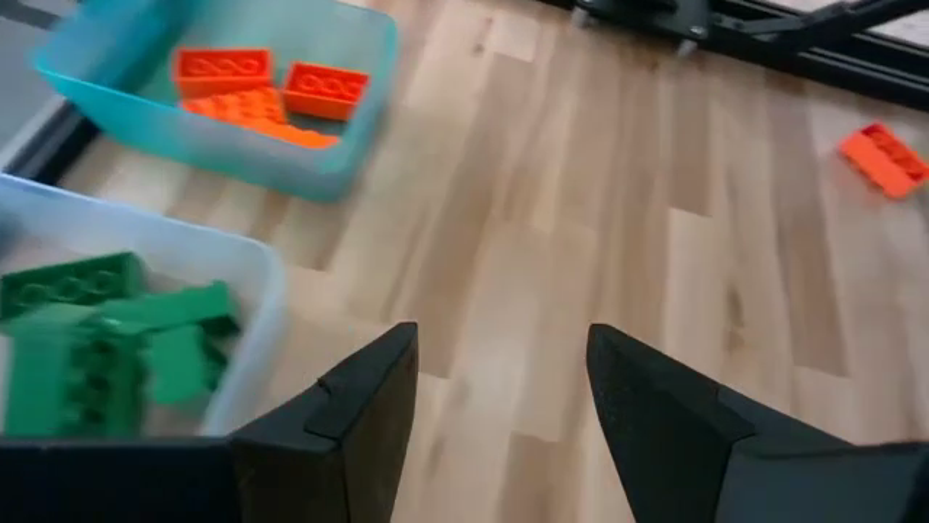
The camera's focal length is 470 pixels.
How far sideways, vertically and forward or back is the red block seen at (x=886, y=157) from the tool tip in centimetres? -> 33.2 centimetres right, then 0.9 centimetres up, then 29.4 centimetres forward.
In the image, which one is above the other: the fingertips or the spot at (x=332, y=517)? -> The fingertips.
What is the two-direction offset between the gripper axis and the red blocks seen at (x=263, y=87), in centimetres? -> 15.6 centimetres left, then 6.1 centimetres up.
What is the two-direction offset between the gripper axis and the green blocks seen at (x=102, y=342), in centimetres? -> 17.2 centimetres left, then 4.6 centimetres down.
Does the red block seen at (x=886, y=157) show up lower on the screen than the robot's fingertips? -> No.
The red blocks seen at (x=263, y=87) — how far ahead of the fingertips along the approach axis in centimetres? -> 25.6 centimetres.
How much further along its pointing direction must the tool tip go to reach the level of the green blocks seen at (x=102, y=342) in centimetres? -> 8.5 centimetres.
